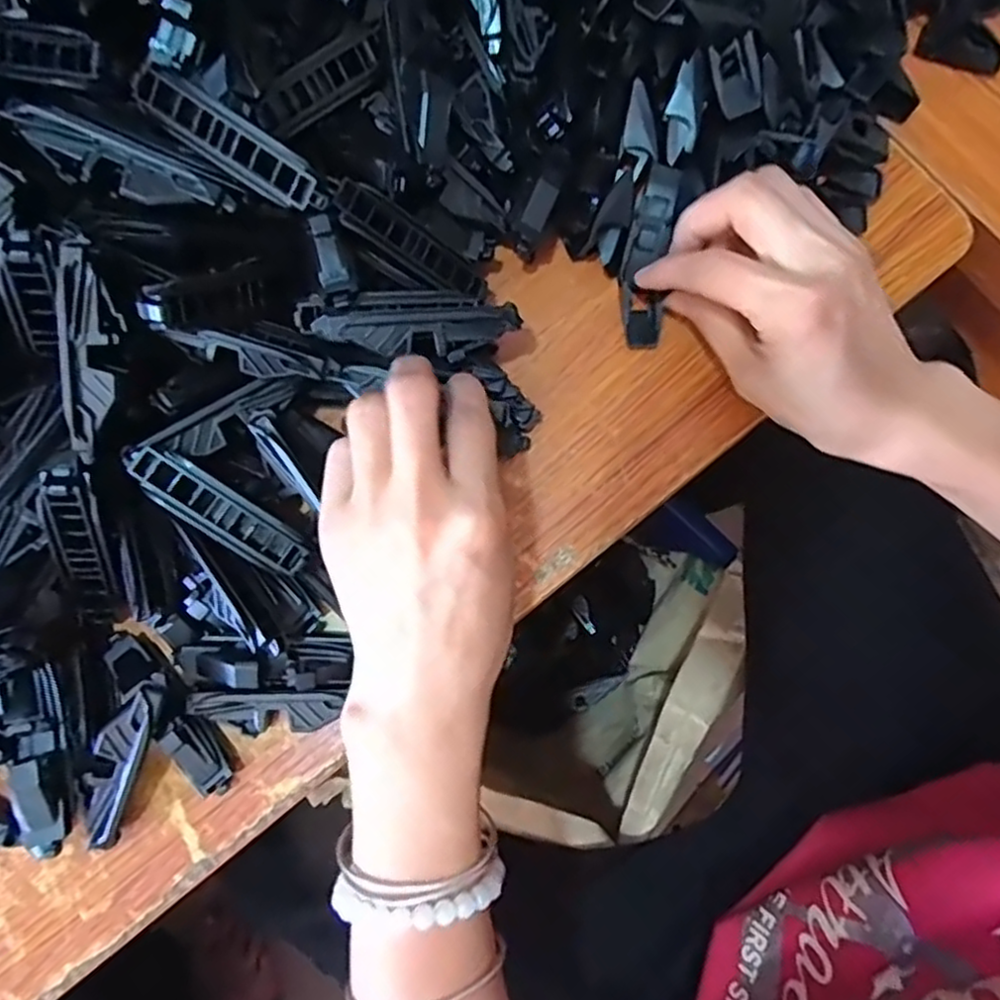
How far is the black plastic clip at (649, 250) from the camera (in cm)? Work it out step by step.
Opposite edges: (659, 164), (633, 349)
Real size: about 8.8 cm
Size in pixels = sqrt((659 - 633)^2 + (349 - 164)^2) = 187 px
Focal length: about 690 px
Distance = focal length * real size / size in pixels = 690 * 8.8 / 187 = 32.5 cm
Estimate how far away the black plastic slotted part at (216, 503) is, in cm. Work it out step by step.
Opposite edges: (128, 453), (303, 570)
Real size: about 8.6 cm
Size in pixels = sqrt((303 - 128)^2 + (570 - 453)^2) = 211 px
Distance = focal length * real size / size in pixels = 690 * 8.6 / 211 = 28.1 cm
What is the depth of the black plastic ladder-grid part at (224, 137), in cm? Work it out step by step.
Opposite edges: (133, 77), (313, 198)
Real size: about 8.3 cm
Size in pixels = sqrt((313 - 133)^2 + (198 - 77)^2) = 217 px
Distance = focal length * real size / size in pixels = 690 * 8.3 / 217 = 26.4 cm
